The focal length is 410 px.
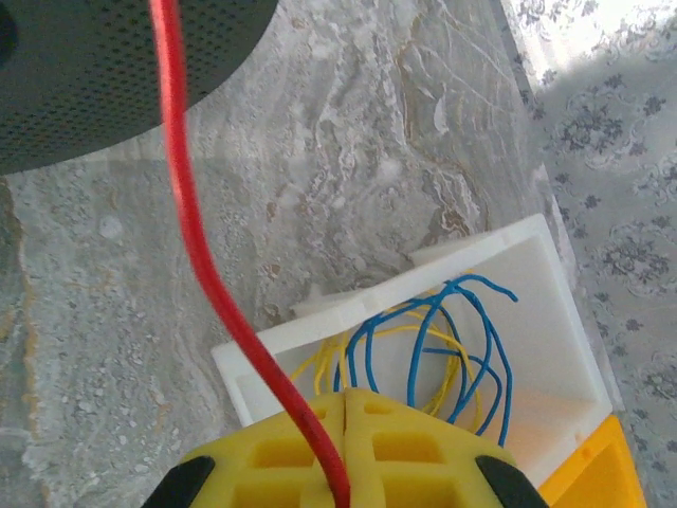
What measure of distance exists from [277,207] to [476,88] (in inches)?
8.13

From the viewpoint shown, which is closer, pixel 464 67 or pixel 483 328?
pixel 483 328

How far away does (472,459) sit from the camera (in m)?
0.06

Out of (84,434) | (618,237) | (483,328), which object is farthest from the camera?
(618,237)

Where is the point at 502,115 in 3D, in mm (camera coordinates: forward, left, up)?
(345, -137, 116)

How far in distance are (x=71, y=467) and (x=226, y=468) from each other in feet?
0.55

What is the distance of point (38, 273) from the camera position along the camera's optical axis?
0.602 ft

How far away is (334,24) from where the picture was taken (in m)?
0.28

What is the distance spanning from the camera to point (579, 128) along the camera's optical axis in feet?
1.15

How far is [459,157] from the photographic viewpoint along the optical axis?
0.32m

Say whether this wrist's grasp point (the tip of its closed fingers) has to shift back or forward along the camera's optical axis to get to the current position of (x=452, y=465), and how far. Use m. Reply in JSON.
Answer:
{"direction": "back", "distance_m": 0.033}

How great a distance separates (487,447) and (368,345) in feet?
0.43

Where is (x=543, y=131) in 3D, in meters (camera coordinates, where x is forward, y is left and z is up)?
(0.373, -0.185, 0.111)

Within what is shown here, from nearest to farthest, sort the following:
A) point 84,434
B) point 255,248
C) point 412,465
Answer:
point 412,465 → point 84,434 → point 255,248

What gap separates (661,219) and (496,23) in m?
0.21

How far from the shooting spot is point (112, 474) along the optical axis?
18.5cm

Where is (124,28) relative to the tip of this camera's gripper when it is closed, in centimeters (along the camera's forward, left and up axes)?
(2.2, 6.2, 9.9)

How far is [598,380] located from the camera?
0.749ft

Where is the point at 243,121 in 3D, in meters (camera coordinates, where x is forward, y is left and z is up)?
(0.239, 0.056, 0.077)

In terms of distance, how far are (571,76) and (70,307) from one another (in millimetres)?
394

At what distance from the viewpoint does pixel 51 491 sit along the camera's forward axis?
17.5 cm

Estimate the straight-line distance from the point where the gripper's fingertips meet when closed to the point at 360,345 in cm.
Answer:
14.3

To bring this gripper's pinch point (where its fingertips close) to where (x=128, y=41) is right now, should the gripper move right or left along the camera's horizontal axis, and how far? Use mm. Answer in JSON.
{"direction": "left", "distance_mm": 63}

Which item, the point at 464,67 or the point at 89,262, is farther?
the point at 464,67

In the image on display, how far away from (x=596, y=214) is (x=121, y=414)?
1.267 feet

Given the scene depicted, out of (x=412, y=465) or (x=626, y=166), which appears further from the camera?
(x=626, y=166)

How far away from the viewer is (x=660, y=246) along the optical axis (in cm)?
32.8
